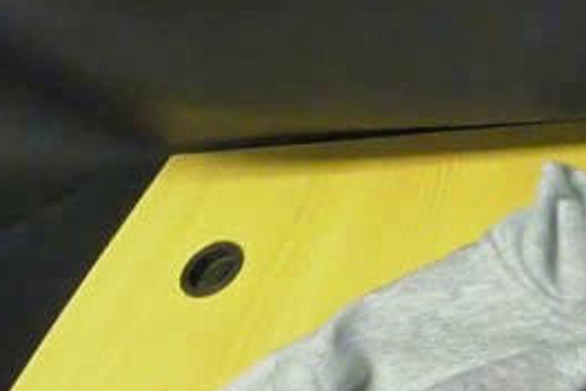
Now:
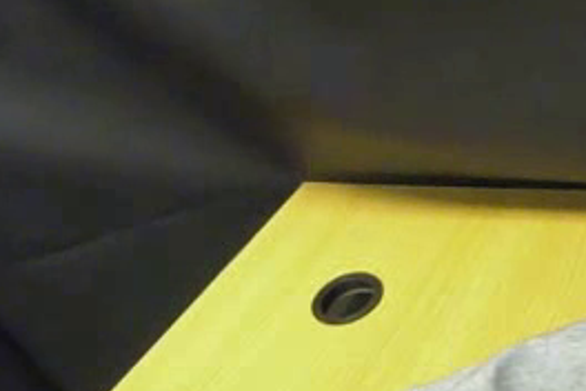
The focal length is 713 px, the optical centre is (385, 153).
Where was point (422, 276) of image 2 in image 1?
[279, 239]
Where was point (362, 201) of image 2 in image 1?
[223, 168]
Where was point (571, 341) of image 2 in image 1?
[405, 293]
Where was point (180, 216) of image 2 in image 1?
[55, 206]
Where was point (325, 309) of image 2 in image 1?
[193, 282]
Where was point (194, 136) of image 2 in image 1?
[55, 128]
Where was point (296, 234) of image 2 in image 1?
[163, 211]
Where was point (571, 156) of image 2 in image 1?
[399, 106]
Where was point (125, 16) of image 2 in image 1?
out of view
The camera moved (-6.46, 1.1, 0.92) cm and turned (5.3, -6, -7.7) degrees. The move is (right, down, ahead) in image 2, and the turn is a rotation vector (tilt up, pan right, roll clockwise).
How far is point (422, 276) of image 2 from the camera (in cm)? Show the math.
In image 1: (279, 239)
Lens distortion: too large to triangulate
Depth by eye ≈ 51.5 cm
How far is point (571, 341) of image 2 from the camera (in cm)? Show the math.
In image 1: (405, 293)
Lens distortion: too large to triangulate
Depth by eye ≈ 37.8 cm
